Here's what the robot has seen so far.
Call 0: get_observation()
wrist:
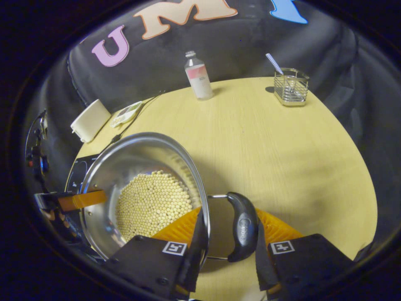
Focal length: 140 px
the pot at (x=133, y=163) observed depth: 24.7 centimetres
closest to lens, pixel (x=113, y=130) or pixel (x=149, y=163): pixel (x=149, y=163)
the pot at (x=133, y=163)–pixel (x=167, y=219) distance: 13.6 centimetres
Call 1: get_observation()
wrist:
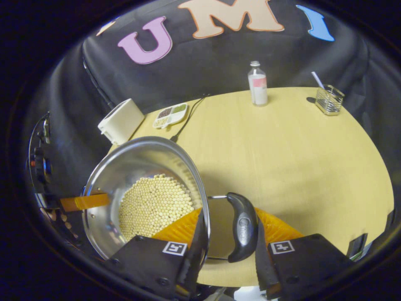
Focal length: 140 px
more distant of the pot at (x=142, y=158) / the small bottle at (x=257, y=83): the small bottle
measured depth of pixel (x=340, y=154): 20.7 centimetres
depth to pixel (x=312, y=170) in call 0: 16.6 centimetres
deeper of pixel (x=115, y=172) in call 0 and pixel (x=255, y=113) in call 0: pixel (x=255, y=113) in call 0
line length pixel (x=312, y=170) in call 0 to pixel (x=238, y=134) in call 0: 16.8 centimetres
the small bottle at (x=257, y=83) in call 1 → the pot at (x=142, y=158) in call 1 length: 42.3 centimetres
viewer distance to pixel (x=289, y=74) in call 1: 43.7 centimetres
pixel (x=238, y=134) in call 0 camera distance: 27.5 centimetres
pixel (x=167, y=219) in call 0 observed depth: 18.2 centimetres
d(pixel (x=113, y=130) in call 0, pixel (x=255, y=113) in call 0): 58.5 centimetres
